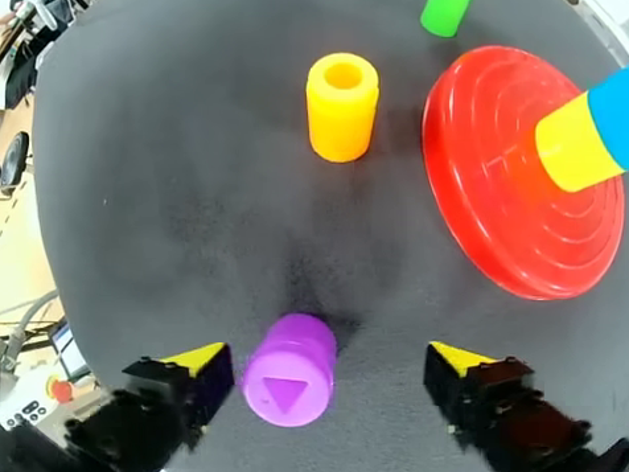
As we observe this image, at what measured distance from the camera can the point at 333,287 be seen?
0.13 metres

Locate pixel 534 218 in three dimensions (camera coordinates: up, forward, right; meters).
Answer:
(0.010, 0.106, 0.107)

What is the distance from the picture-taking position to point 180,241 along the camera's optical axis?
14.3cm

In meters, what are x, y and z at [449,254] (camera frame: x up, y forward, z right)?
(-0.009, 0.131, 0.069)

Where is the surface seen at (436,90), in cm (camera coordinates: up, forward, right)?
(8.2, 12.9, 6.5)

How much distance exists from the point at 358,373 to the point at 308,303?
0.04 meters

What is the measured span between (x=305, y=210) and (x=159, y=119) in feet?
0.40

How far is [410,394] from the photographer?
0.409ft

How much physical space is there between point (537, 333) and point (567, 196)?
84mm

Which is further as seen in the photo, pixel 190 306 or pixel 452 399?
pixel 190 306

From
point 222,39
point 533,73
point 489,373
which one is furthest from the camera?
point 222,39

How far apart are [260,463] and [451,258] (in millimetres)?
164

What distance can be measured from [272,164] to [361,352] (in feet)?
0.35

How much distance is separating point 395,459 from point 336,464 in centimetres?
3.5

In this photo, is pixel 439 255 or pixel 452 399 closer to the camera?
pixel 452 399

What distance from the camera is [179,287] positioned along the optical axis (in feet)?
0.46

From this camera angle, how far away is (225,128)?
0.487ft

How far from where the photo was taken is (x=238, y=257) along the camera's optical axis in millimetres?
140

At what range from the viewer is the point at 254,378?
0.261 feet

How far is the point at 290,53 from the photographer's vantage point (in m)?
0.15

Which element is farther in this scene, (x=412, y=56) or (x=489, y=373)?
(x=412, y=56)

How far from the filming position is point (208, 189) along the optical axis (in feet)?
0.48

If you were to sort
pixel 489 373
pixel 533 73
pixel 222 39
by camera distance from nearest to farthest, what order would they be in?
pixel 489 373 → pixel 533 73 → pixel 222 39
